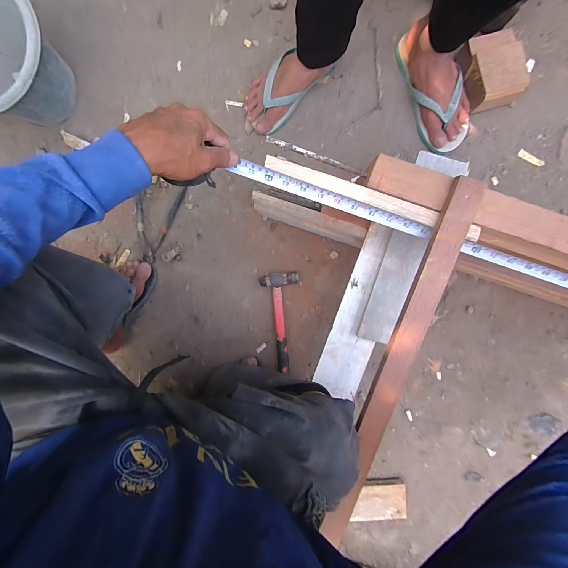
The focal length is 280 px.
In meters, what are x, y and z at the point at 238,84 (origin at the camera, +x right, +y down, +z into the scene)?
(-0.108, -0.468, 0.651)

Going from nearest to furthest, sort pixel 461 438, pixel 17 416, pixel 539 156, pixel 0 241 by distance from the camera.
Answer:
1. pixel 0 241
2. pixel 17 416
3. pixel 539 156
4. pixel 461 438

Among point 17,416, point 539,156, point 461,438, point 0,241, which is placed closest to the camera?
point 0,241

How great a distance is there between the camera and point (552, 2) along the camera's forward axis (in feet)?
1.881

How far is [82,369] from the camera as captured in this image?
400mm

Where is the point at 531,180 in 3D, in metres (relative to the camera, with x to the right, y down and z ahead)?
(0.551, -0.231, 0.617)

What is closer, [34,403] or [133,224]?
[34,403]

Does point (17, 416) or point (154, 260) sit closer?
point (17, 416)

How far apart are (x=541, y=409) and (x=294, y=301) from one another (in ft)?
2.037

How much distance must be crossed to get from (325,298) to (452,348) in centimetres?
32.8

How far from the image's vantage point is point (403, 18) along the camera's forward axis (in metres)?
0.596

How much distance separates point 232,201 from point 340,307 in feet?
1.206

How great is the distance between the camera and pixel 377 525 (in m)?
0.698

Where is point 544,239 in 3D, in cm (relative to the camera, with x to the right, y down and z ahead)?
(33.9, -5.7, 36.1)

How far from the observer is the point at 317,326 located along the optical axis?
0.699 metres

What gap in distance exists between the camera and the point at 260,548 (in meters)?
0.201

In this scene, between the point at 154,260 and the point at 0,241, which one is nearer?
the point at 0,241

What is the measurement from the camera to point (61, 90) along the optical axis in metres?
0.619

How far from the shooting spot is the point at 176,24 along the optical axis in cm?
63.8

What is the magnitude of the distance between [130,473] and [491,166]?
2.716 ft

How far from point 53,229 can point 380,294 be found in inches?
18.56

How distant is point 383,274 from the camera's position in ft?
1.667

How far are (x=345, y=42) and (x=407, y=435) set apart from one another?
0.875 m
